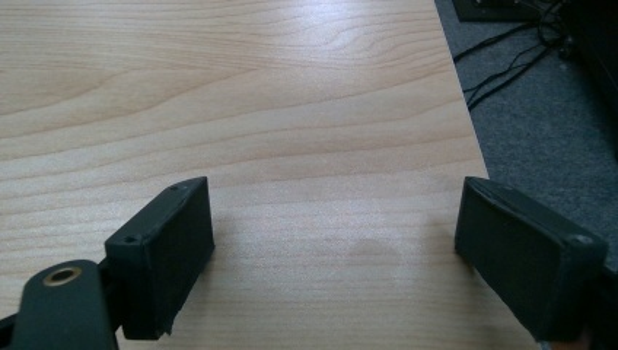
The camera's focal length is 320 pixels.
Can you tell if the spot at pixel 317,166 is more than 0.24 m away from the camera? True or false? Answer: False
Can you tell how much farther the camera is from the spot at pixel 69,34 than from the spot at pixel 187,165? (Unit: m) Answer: The gap is 0.030 m.
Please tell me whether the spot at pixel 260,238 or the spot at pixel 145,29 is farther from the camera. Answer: The spot at pixel 145,29 is further away.
